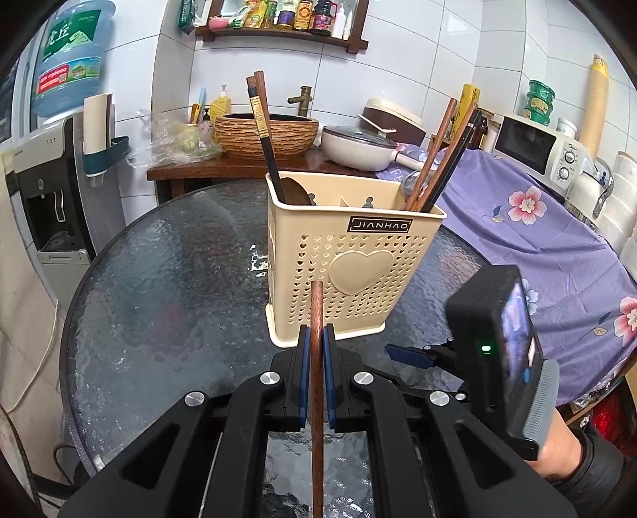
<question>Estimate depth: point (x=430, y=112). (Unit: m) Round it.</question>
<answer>1.05 m</answer>
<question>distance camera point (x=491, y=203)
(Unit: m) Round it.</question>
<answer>0.74 m</answer>
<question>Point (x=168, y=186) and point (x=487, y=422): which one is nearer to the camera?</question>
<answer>point (x=487, y=422)</answer>
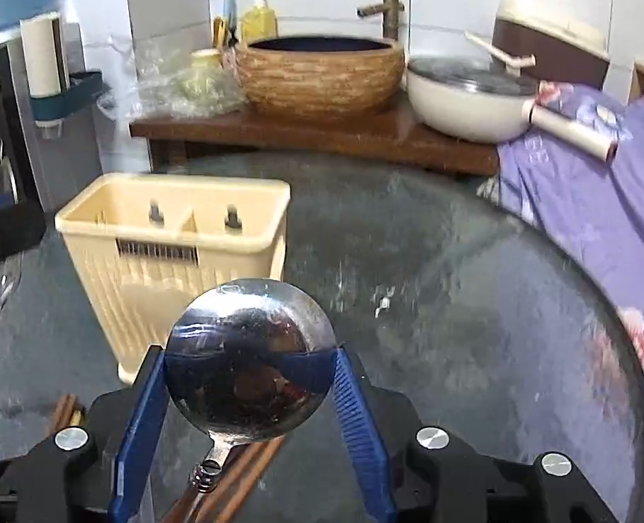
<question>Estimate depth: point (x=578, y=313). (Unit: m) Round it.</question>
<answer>0.42 m</answer>
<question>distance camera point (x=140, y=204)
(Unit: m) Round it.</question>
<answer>0.30 m</answer>
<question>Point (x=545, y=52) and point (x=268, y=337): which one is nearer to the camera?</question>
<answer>point (x=268, y=337)</answer>
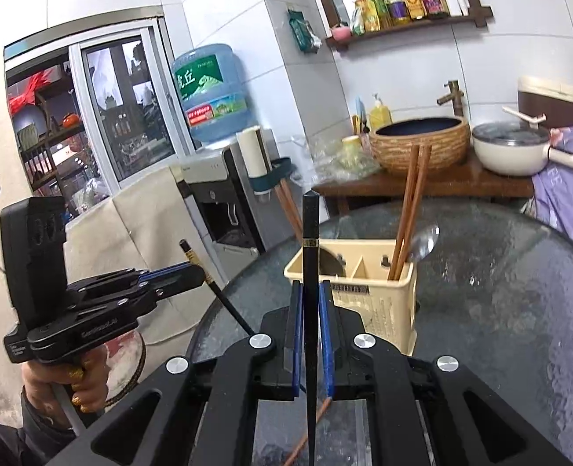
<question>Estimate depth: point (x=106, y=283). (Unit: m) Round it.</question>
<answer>0.19 m</answer>
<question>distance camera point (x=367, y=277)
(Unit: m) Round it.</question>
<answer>0.33 m</answer>
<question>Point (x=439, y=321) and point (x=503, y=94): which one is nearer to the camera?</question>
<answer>point (x=439, y=321)</answer>
